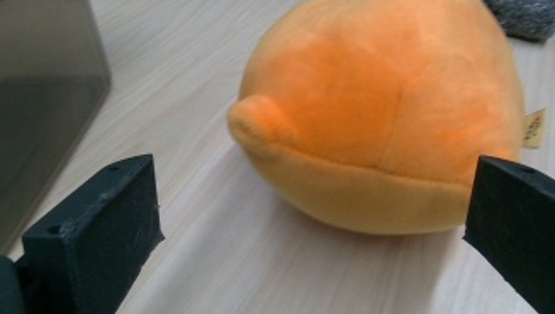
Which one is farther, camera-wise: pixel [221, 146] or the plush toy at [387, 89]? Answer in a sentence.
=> Between pixel [221, 146] and the plush toy at [387, 89], the object deeper in the scene is pixel [221, 146].
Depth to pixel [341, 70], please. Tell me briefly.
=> Pixel [341, 70] lies at roughly 11.1 cm from the camera.
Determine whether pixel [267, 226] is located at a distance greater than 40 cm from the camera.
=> No
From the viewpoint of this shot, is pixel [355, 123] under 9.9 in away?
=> Yes
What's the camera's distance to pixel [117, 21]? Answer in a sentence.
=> From the viewpoint of this photo, pixel [117, 21] is 37.8 cm away.
